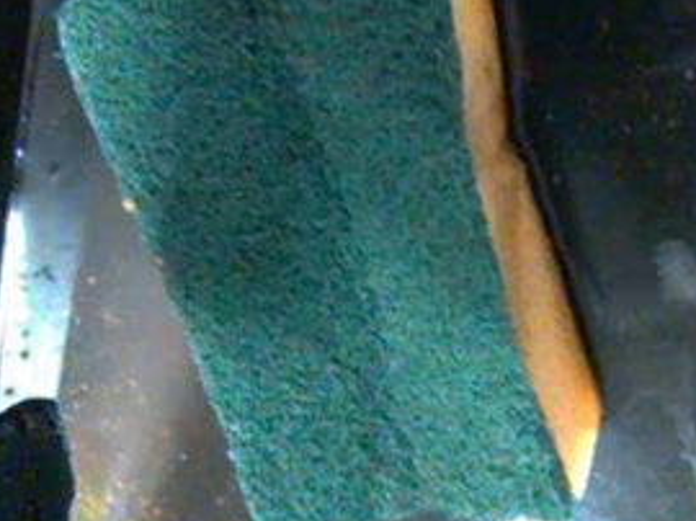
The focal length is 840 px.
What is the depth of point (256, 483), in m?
0.12
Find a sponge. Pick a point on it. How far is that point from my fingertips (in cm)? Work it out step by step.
Where the fingertips would meet: pixel (408, 447), depth ≈ 9.5 cm
Sponge: pixel (287, 60), depth ≈ 10.7 cm
Forward = object depth − fingertip depth = 10.7 − 9.5 = 1.2 cm
Right of the fingertips ≈ -1.6 cm
Down from the fingertips ≈ -4.5 cm
Distance = √(forward² + right² + down²) = √(1.2² + (-1.6)² + (-4.5)²) = 4.9 cm
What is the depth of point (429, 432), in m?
0.12
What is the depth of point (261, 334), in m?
0.12
